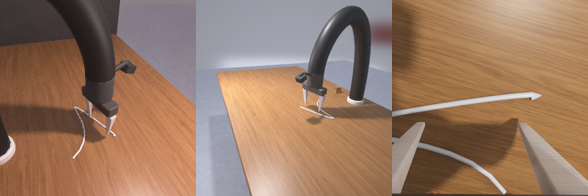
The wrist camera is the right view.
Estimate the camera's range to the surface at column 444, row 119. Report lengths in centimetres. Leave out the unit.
19.1
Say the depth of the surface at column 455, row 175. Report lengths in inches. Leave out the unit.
8.6
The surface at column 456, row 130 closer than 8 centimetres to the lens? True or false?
False
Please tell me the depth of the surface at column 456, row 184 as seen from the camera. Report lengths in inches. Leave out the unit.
8.8
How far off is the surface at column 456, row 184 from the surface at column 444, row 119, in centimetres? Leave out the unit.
8.0
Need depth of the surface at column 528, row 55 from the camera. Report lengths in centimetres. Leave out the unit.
17.5
